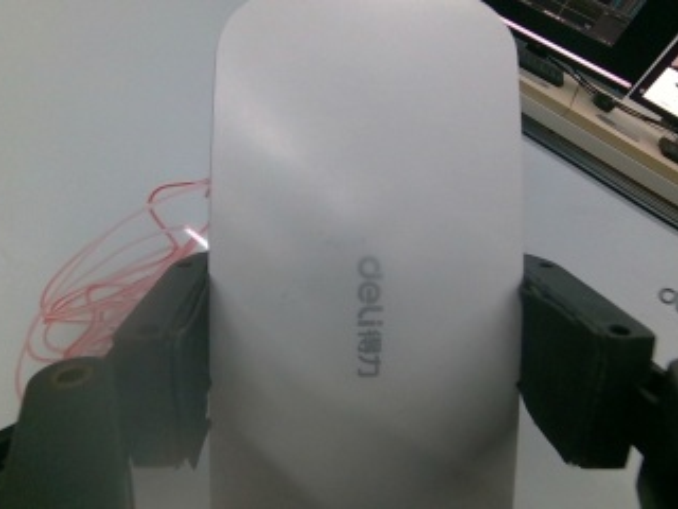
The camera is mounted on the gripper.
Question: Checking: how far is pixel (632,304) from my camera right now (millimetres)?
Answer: I'd estimate 156 mm.

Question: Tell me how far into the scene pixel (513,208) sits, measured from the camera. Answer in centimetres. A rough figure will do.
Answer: About 9 cm.

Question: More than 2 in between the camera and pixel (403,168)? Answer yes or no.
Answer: Yes.

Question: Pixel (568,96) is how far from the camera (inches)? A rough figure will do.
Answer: Pixel (568,96) sits about 55 in away.

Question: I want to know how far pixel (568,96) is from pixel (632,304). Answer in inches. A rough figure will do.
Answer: About 57 in, straight-line.

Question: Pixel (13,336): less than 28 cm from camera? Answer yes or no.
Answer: Yes.

